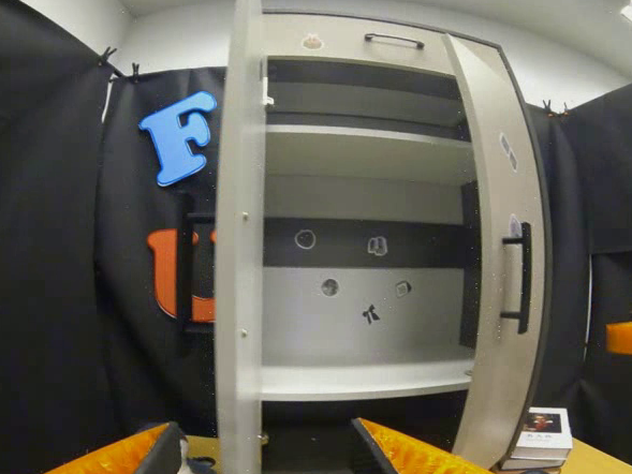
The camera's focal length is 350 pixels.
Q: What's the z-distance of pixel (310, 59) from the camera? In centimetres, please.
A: roughly 50.0 centimetres
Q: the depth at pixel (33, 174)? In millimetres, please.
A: roughly 614 millimetres
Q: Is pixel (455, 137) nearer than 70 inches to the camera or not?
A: yes
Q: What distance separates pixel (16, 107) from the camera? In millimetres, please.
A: roughly 526 millimetres
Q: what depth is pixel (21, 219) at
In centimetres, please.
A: roughly 58.1 centimetres
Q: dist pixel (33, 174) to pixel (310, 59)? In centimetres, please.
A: roughly 69.3 centimetres
